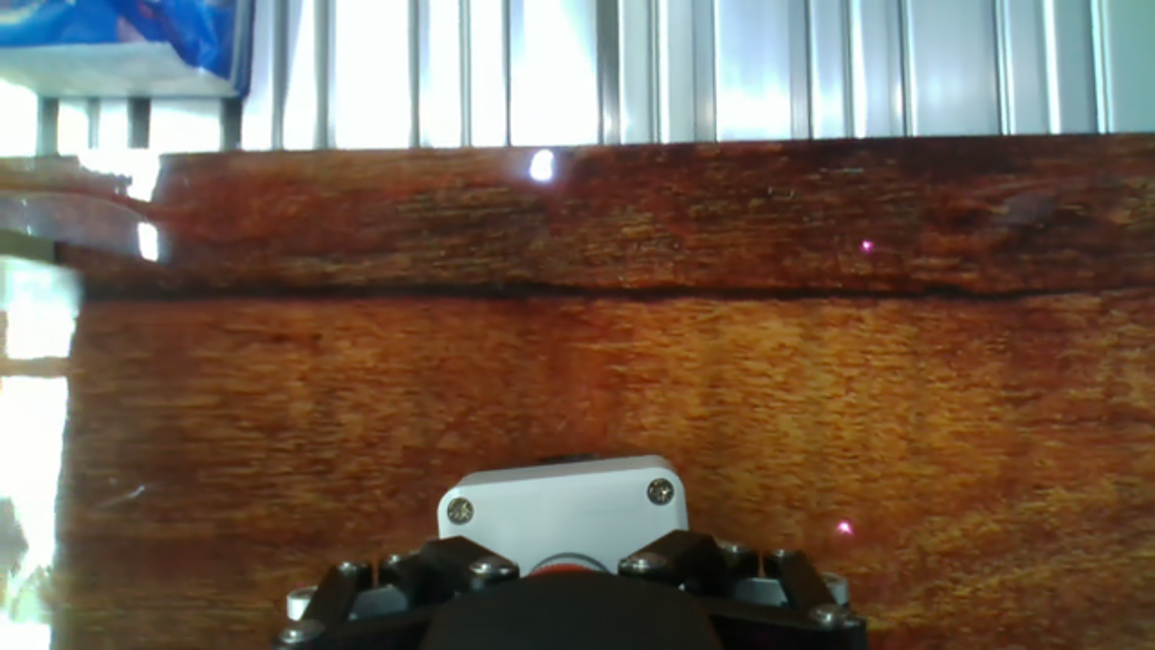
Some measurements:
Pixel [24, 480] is 0 cm above the table.
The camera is 33 cm above the table.
